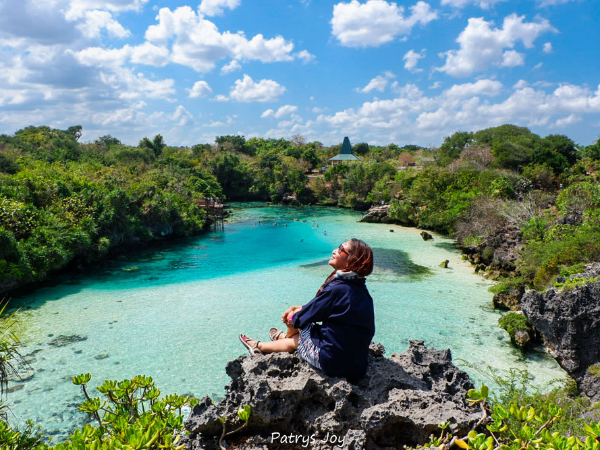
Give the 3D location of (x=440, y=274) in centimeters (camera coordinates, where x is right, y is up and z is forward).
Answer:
(574, -204, 1516)

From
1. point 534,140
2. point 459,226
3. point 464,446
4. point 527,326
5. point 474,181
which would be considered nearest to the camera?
point 464,446

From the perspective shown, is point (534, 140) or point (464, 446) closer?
point (464, 446)

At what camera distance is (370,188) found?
42.5m

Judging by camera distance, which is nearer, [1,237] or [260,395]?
[260,395]

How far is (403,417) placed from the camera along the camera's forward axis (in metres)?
2.94

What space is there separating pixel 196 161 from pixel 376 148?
138 feet

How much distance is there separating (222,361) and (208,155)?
4860 cm

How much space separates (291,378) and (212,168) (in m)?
47.3

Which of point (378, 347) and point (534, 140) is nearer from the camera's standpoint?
point (378, 347)

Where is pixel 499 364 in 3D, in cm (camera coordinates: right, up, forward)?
(421, -295, 782)

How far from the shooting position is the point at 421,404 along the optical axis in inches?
120

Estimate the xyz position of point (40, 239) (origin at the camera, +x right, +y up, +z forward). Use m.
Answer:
(-9.69, -0.53, 14.17)

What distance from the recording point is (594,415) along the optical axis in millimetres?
4438

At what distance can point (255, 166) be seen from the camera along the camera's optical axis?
2154 inches

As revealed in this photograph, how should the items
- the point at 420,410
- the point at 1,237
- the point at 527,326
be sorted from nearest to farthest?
1. the point at 420,410
2. the point at 527,326
3. the point at 1,237

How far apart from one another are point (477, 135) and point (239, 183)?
30.9 metres

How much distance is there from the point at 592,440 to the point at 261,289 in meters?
11.9

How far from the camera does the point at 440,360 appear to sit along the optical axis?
3.87 m

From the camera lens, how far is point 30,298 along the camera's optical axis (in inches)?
490

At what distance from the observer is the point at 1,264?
1177cm

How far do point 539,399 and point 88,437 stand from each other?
582cm

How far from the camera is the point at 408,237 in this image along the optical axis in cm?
2439
